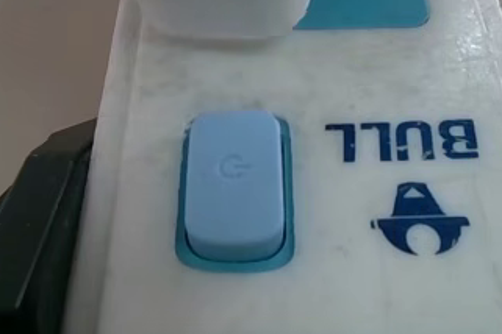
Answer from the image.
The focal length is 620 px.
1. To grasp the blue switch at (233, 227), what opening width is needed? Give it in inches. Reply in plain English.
Probably around 0.5 inches.
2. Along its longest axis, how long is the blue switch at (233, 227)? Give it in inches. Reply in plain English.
Roughly 0.8 inches at its longest.
